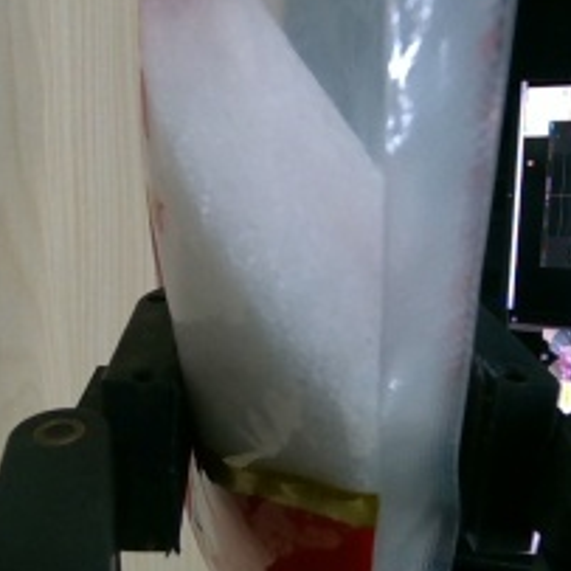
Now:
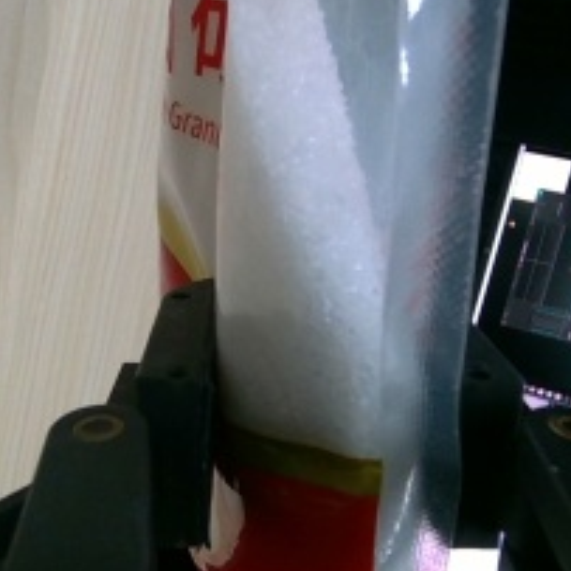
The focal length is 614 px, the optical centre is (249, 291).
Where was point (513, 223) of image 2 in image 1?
[531, 162]
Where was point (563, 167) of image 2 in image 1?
out of view
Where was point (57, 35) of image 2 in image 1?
[49, 66]
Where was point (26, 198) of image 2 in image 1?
[53, 240]
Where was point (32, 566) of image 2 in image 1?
on the gripper
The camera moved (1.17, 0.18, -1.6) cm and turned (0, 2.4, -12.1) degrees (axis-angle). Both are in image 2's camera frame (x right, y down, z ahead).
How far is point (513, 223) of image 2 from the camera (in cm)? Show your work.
In image 1: (531, 162)
Lens distortion: small
With the camera's turn undone = (531, 162) rotated by (0, -2.4, 12.1) degrees = (521, 223)
Disparity in x = 521 − 513 = 8 px, too small to triangulate
Depth by eye ≈ 149.9 cm
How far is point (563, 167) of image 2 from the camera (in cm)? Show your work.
In image 1: out of view, so can't triangulate
Depth by eye ≈ 144.0 cm
